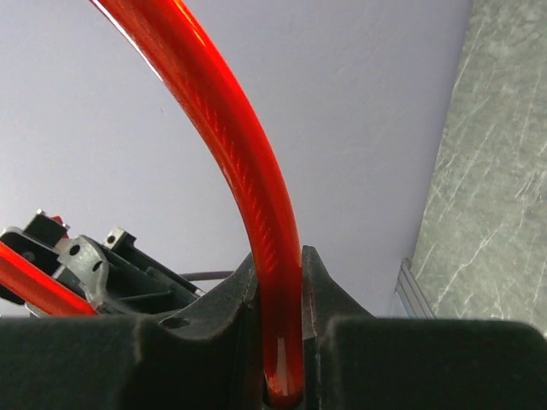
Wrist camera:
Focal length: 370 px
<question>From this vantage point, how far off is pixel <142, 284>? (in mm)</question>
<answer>About 239 millimeters.</answer>
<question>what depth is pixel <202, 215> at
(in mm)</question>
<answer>About 693 millimeters.</answer>
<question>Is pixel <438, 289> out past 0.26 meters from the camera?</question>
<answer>Yep.</answer>
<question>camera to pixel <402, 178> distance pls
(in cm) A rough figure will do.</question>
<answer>About 64 centimeters.</answer>
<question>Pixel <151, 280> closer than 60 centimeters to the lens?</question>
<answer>Yep.</answer>
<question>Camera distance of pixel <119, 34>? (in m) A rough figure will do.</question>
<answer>About 0.56 meters.</answer>
